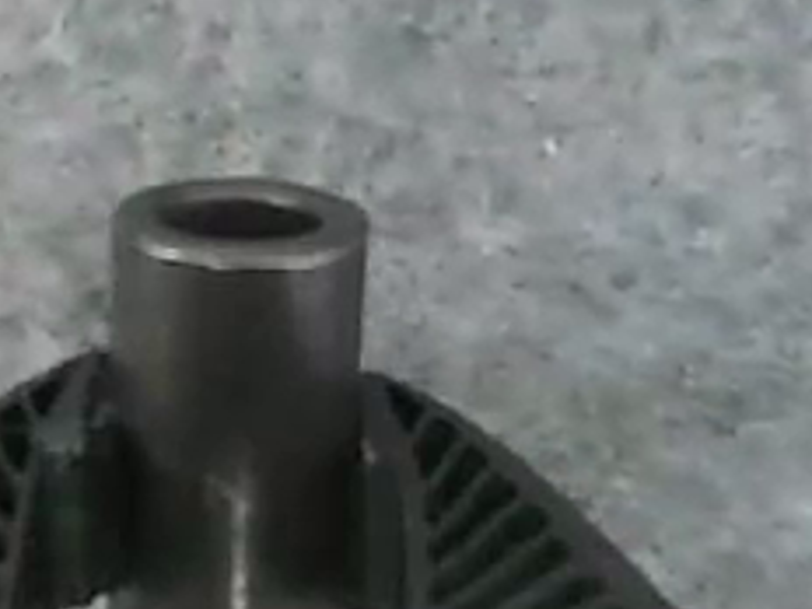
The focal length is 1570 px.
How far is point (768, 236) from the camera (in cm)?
14.0
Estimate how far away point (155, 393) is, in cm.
11.7
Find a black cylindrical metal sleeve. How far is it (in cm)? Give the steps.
Location: (236, 313)
Edges: (132, 438), (356, 444)
Size in pixels = sqrt((356 - 132)**2 + (444 - 438)**2) = 224 px
Real size ~ 1.7 cm
Distance from the camera = focal length * real size / size in pixels = 1570 * 1.7 / 224 = 11.9 cm
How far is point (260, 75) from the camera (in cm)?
14.2
